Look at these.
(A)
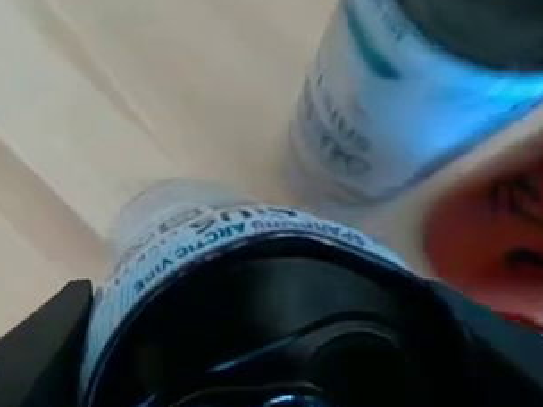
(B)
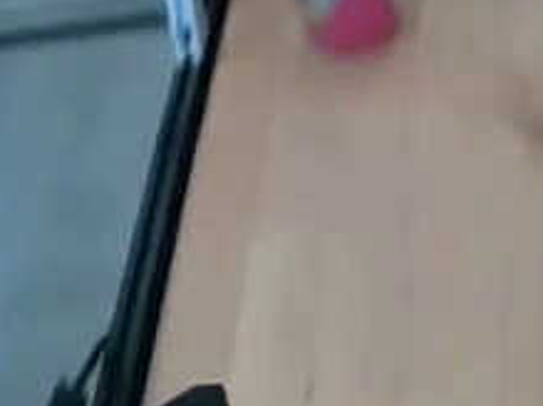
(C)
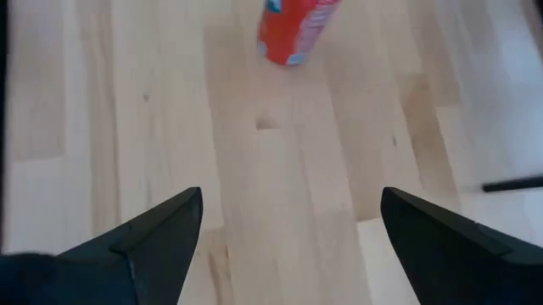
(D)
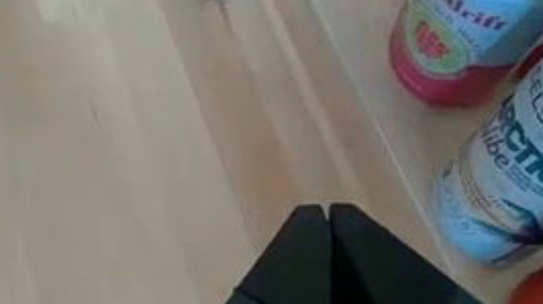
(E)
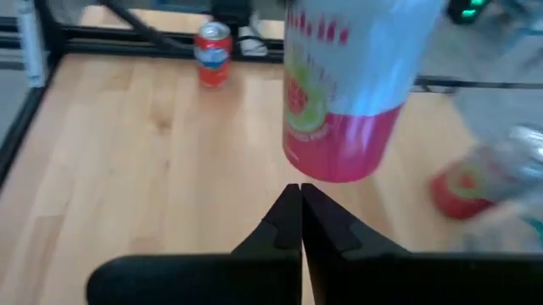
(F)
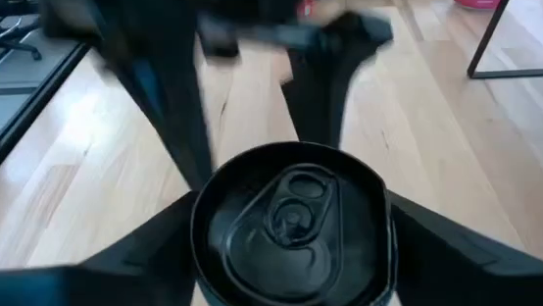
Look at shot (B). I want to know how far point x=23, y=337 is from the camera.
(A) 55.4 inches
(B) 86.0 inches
(A) 55.4 inches
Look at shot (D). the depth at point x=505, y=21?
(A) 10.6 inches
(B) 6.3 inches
(A) 10.6 inches
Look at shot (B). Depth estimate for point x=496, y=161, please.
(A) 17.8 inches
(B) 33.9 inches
(A) 17.8 inches
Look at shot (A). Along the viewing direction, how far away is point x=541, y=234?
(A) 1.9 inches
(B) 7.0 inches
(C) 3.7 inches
(B) 7.0 inches
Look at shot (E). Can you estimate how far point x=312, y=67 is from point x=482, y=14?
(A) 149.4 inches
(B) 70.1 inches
(A) 149.4 inches
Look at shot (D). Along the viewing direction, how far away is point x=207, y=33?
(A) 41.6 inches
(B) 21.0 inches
(B) 21.0 inches
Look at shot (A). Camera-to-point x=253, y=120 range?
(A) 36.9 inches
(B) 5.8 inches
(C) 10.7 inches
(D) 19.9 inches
(C) 10.7 inches
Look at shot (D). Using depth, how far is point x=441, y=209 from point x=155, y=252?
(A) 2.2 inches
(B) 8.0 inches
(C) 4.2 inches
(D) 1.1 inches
(B) 8.0 inches
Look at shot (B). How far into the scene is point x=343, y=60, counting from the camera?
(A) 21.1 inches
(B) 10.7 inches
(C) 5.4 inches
(A) 21.1 inches
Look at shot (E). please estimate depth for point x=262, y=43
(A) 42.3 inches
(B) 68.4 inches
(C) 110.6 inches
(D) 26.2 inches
(D) 26.2 inches
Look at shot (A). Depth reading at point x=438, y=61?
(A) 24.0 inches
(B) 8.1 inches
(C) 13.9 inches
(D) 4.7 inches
(D) 4.7 inches
